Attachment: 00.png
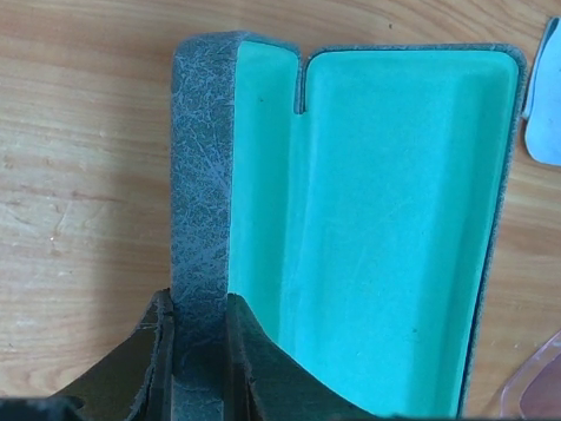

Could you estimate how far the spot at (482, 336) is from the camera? 27.2 centimeters
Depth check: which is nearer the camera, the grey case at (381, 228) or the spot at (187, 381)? the spot at (187, 381)
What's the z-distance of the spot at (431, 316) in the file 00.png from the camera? 18.4 centimeters
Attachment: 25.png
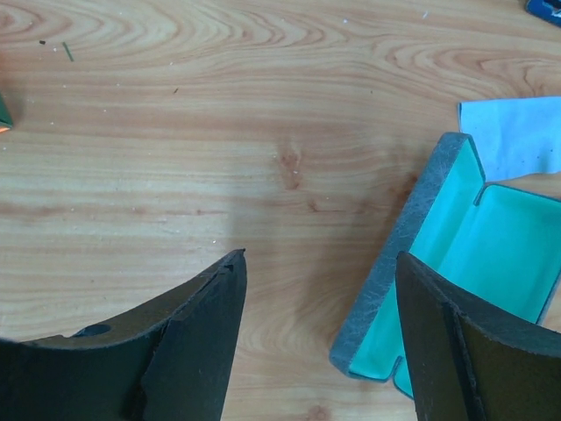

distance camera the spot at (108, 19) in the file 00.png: 19.2 centimeters
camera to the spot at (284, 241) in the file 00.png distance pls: 18.0 centimeters
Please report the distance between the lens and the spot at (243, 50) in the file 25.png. 27.0 centimeters
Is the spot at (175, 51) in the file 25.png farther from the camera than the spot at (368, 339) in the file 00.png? yes
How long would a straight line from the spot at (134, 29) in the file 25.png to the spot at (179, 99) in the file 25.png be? 5.6 centimeters
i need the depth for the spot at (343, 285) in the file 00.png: 18.7 centimeters
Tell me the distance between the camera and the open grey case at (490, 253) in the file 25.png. 24.4 centimeters
